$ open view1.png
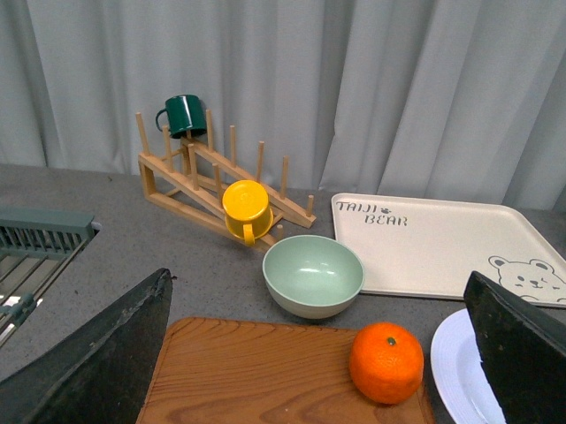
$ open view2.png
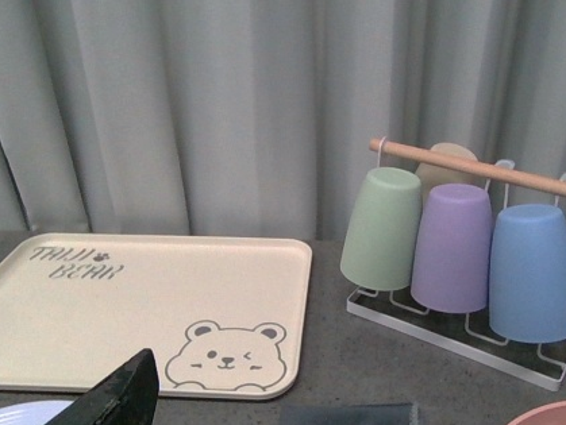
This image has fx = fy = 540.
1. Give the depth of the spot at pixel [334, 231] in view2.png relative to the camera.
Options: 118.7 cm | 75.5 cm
75.5 cm
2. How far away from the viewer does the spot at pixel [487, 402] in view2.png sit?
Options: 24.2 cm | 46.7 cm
46.7 cm
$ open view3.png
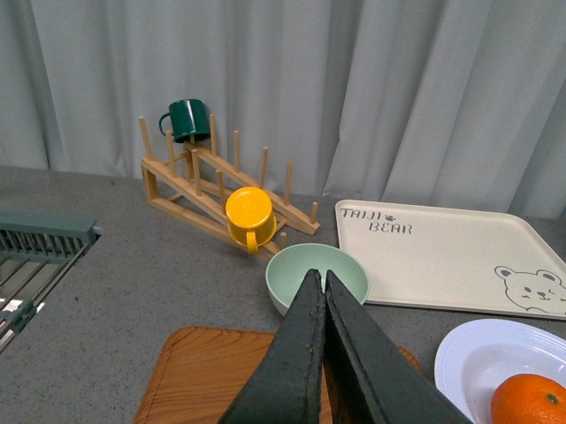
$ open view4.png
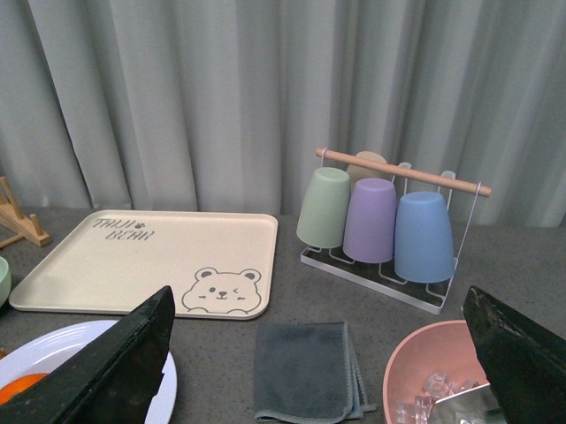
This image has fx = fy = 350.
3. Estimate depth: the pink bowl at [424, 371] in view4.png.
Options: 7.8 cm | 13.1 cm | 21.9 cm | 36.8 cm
36.8 cm
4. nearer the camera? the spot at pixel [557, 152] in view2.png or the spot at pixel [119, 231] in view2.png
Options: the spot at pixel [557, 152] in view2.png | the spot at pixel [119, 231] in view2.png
the spot at pixel [557, 152] in view2.png
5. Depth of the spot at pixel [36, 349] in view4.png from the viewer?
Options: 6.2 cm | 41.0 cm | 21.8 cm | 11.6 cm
41.0 cm
